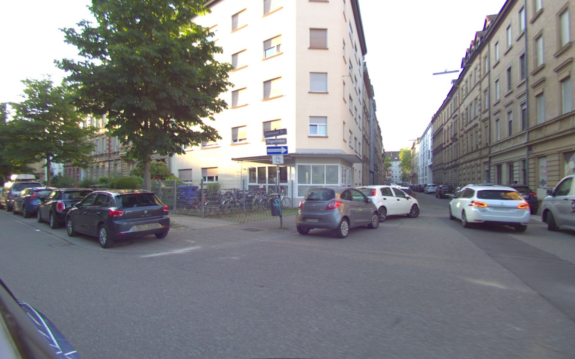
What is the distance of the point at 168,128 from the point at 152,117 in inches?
46.6

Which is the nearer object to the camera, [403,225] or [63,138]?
[403,225]

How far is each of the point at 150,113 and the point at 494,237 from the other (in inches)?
434

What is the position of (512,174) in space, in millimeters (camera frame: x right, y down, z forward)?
(18520, -298, 24114)

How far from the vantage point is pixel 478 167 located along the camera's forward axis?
31.5 metres

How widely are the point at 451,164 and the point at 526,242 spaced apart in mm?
43556

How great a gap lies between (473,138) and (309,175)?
24.6m

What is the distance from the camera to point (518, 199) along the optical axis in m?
8.92

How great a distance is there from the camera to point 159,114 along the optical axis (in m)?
9.47

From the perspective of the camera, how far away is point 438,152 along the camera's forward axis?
5804 centimetres

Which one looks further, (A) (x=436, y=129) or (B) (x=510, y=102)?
(A) (x=436, y=129)

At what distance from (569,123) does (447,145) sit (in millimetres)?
36240

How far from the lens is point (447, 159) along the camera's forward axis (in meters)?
49.6

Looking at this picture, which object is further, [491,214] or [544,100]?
[544,100]

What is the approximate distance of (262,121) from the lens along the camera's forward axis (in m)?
20.8

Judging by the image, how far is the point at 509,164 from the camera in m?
24.3

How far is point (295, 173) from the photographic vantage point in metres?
18.9

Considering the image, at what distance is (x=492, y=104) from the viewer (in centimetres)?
2693

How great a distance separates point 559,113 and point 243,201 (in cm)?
1804

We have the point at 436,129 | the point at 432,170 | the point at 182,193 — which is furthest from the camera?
the point at 432,170

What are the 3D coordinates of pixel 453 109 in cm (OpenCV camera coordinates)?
(2501, -980, 4389)

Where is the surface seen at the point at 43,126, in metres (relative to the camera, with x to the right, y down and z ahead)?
(-14.08, -3.00, 17.60)

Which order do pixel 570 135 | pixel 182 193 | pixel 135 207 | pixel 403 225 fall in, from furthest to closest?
pixel 570 135
pixel 182 193
pixel 403 225
pixel 135 207
